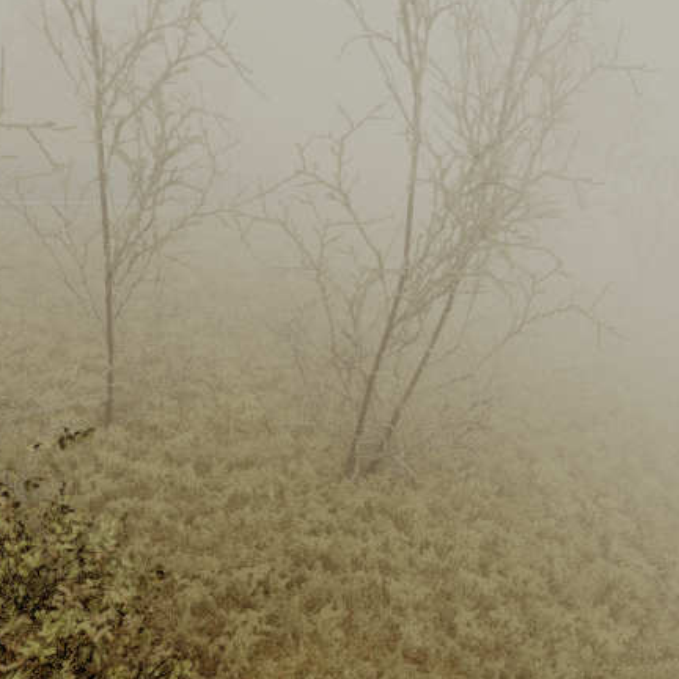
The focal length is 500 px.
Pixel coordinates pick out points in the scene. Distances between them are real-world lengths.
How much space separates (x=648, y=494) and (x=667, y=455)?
1.83 meters

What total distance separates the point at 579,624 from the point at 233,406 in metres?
7.91

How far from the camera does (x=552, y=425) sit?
13953 mm

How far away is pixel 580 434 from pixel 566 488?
3753 millimetres

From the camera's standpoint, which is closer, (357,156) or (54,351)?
(54,351)

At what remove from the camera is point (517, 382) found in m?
15.8

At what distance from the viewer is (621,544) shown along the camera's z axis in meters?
10.3

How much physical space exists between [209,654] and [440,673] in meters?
3.43

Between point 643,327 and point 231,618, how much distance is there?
25041mm

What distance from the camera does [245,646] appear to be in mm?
6661

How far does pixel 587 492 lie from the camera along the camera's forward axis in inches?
455

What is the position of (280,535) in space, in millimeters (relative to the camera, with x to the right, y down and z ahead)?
(-950, 3199, 8061)

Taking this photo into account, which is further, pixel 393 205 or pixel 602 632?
pixel 393 205

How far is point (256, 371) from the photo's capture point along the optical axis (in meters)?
12.9

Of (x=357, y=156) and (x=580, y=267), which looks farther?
(x=357, y=156)

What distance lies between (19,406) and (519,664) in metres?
10.2

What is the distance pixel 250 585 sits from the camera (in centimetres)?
772

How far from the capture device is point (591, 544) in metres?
9.81

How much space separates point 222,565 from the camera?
816 cm

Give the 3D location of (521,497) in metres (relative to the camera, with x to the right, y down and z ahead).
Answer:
(3.94, 3.44, 10.52)

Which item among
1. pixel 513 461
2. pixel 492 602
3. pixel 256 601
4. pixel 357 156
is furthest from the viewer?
pixel 357 156

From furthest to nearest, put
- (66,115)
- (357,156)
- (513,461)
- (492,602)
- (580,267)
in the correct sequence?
(357,156) > (66,115) > (580,267) > (513,461) > (492,602)
